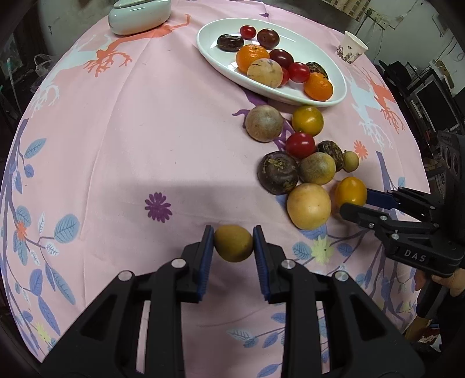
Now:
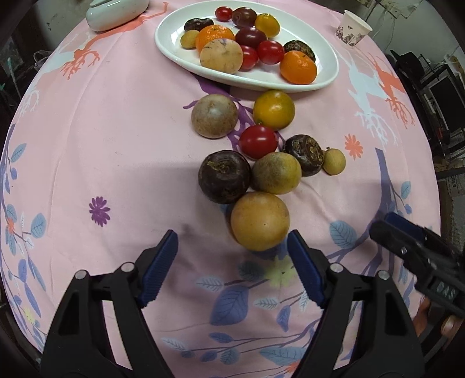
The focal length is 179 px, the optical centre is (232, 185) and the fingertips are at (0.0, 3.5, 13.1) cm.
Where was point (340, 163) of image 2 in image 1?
[356, 162]
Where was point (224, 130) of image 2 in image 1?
[275, 135]
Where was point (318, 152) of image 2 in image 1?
[340, 154]
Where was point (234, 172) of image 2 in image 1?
[290, 168]
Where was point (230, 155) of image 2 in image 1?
[283, 154]
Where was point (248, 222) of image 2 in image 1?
[306, 205]
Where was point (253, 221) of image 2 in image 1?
[310, 204]
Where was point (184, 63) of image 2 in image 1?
[235, 75]
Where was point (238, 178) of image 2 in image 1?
[294, 172]
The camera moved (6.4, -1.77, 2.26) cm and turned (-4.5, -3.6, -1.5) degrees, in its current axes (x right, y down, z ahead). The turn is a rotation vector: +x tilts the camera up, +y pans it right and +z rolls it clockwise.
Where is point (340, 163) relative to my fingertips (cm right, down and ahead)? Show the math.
Match in image 1: (356, 162)
Lens distortion: too large to triangulate
Estimated depth ≈ 14.9 cm
Right of the camera ≈ 10.4 cm
Down from the camera ≈ -2.0 cm
From the fingertips = (right, down, depth) − fingertips = (10.4, -2.0, 14.9) − (0.0, 3.5, 13.1) = (10.4, -5.5, 1.8) cm
Would closing now pinch that exact spot? no
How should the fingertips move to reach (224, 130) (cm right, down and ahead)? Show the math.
Match in image 1: (275, 135)
Lens distortion: small
With the camera's turn undone = (275, 135) rotated by (4.5, 3.6, 1.5) degrees = (290, 120)
Shift in x = 290 − 224 = 66 px
Pixels from centre = 290 − 232 = 58 px
Depth = (focal length × move right − pixels from centre × move ahead) / shift = (179 × 6.4 − 58 × 2.26) / 66 = (1145.6 − 131.08) / 66 = 1014.52 / 66 = 15.4 cm
Right of the camera = (x − centre x) × depth / focal length = (224 − 232) × 15.4 / 179 = -0.7 cm
Down from the camera = (y − centre y) × depth / focal length = (130 − 185) × 15.4 / 179 = -4.7 cm
From the fingertips = (right, down, depth) − fingertips = (-0.7, -4.7, 15.4) − (0.0, 3.5, 13.1) = (-0.7, -8.2, 2.3) cm
Would closing now pinch that exact spot? no
